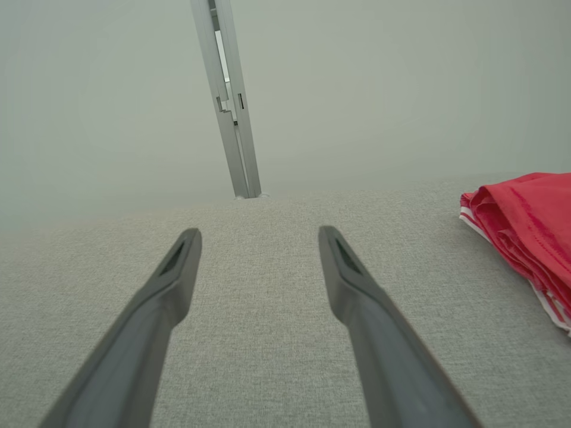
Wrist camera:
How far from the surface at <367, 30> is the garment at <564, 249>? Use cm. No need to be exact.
Around 56 cm.

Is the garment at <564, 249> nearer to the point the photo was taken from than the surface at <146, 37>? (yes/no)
yes

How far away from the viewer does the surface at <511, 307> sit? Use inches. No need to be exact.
Approximately 10 in.

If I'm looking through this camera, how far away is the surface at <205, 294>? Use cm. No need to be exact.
28 cm.

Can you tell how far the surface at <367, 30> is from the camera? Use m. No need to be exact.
About 0.62 m from the camera.

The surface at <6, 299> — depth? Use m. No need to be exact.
Roughly 0.31 m.

